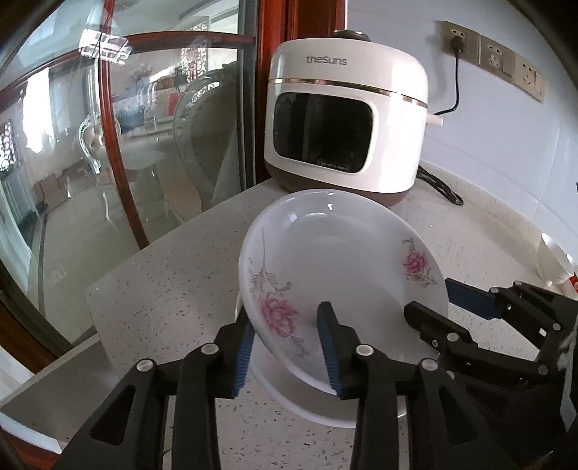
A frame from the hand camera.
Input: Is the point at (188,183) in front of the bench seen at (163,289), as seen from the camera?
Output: No
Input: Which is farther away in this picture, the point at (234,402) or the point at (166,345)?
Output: point at (166,345)
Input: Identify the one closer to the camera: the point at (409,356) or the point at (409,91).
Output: point at (409,356)
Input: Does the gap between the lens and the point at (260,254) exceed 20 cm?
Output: No
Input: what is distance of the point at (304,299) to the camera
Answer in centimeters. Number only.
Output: 13.2
